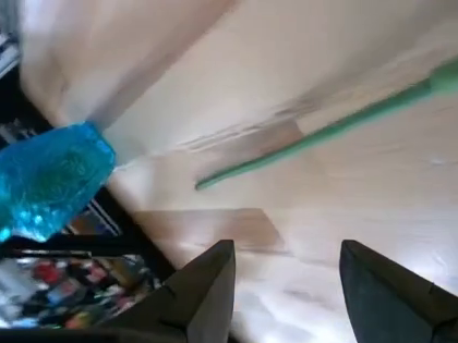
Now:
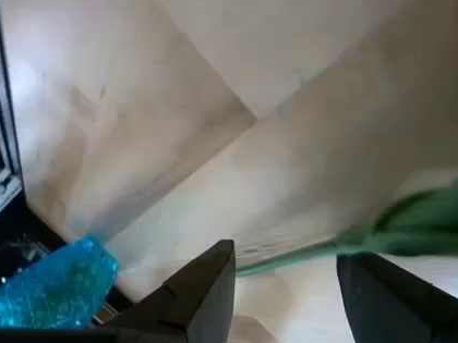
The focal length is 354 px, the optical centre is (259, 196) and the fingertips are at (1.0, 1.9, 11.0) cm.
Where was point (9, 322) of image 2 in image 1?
out of view
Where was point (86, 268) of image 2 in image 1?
[83, 152]
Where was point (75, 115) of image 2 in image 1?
out of view
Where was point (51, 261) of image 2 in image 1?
[46, 141]
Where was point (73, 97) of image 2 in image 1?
out of view
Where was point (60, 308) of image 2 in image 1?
[53, 188]
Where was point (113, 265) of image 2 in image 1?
[111, 157]
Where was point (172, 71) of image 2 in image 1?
out of view
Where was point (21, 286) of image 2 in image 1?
[12, 161]
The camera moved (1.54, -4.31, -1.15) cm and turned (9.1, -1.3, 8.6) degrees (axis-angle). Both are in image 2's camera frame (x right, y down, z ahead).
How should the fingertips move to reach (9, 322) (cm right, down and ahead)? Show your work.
Same point in image 1: out of view, so can't triangulate
Depth ≈ 26.6 cm
Right of the camera ≈ -19.1 cm
Down from the camera ≈ 9.6 cm
From the fingertips = (right, down, depth) − fingertips = (-19.1, 9.6, 26.6) − (1.0, 1.9, 11.0) = (-20.1, 7.7, 15.6) cm
If I closed now, would that point be between the fingertips? no
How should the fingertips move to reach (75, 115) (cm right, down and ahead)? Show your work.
Same point in image 1: out of view, so can't triangulate
Depth ≈ 15.4 cm
Right of the camera = (x − centre x) × depth ÷ focal length = (75 − 259) × 15.4 ÷ 354 = -8.0 cm
Down from the camera = (y − centre y) × depth ÷ focal length = (115 − 196) × 15.4 ÷ 354 = -3.5 cm
From the fingertips = (right, down, depth) − fingertips = (-8.0, -3.5, 15.4) − (1.0, 1.9, 11.0) = (-9.0, -5.4, 4.4) cm
If I closed now, would that point be between the fingertips? no
